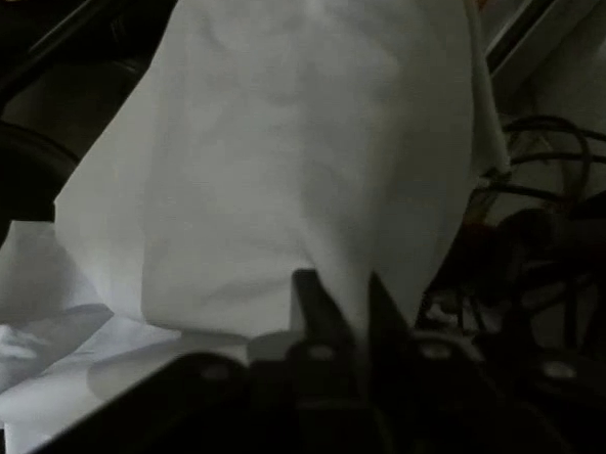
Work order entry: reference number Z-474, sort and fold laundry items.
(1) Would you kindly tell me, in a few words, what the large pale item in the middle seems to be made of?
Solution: Woven cloth or fabric
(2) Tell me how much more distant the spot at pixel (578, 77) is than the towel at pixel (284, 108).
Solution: ~126 centimeters
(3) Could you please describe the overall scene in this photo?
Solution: A large piece of pale fabric hangs or drapes across the middle of a dimly lit, cluttered area. Dark gripper parts appear blurred at the bottom, and some dark cables can be seen on the right.
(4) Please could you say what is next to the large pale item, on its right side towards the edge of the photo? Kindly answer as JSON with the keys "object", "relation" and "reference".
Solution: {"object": "dark cables", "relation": "next to", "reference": "large pale item"}
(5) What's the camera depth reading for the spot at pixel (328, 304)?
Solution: ~15 centimeters
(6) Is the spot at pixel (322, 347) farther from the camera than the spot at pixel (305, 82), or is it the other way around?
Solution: the spot at pixel (305, 82)
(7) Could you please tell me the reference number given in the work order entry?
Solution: The reference number is Z-474.
